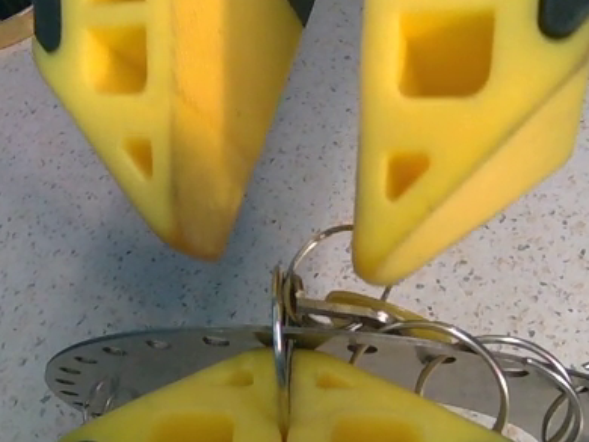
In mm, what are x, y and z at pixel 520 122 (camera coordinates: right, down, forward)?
(25, -11, 64)

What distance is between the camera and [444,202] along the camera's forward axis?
0.068 meters

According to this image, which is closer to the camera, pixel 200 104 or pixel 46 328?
pixel 200 104

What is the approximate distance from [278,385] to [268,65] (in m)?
0.059

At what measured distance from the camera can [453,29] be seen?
0.067m

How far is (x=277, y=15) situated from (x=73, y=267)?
250mm

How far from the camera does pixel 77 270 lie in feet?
1.048

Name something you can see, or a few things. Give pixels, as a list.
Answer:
- keys [287,291]
- keyring [144,362]

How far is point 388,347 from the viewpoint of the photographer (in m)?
0.108

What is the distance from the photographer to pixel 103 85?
0.278 ft

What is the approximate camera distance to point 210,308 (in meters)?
0.289

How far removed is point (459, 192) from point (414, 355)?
0.051 m

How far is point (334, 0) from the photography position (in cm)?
40.4

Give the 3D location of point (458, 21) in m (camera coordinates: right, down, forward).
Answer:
(0.019, -0.023, 0.065)

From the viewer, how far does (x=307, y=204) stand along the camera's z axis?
0.311 meters

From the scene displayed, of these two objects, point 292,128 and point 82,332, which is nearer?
point 82,332

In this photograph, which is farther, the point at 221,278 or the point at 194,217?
the point at 221,278

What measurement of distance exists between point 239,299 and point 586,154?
0.603 feet
